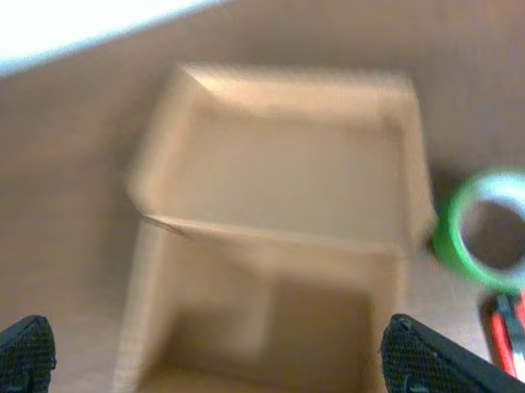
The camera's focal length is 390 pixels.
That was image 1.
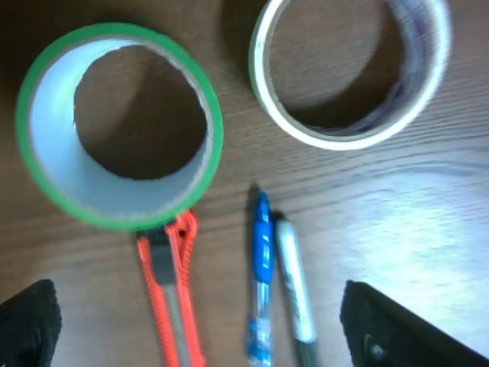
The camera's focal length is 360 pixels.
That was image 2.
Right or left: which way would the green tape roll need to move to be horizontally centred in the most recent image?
right
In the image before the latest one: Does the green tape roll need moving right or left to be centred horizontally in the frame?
left
